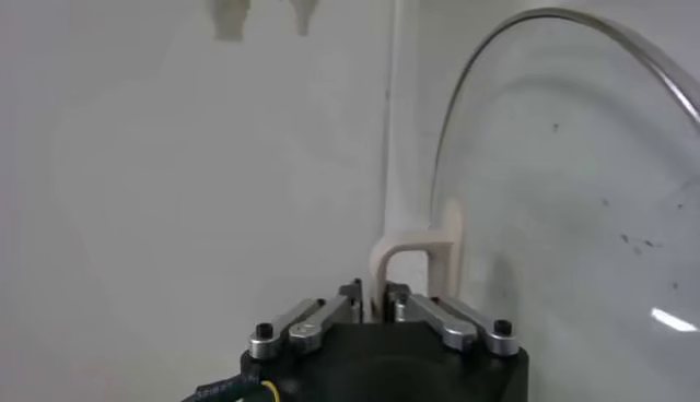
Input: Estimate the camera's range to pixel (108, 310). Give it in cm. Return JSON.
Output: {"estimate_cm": 64.1}
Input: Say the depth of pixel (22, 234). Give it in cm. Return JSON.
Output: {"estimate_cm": 58.9}
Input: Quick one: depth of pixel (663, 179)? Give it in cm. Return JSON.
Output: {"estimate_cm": 12.6}
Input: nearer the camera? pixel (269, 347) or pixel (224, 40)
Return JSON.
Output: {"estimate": "pixel (269, 347)"}
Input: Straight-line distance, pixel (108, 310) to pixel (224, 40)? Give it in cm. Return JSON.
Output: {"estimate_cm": 50.9}
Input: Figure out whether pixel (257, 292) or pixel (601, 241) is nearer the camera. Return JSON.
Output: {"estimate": "pixel (601, 241)"}
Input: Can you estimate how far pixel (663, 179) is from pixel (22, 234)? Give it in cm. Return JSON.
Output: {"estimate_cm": 80.0}
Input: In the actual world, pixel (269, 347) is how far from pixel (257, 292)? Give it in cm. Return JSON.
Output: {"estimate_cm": 53.4}
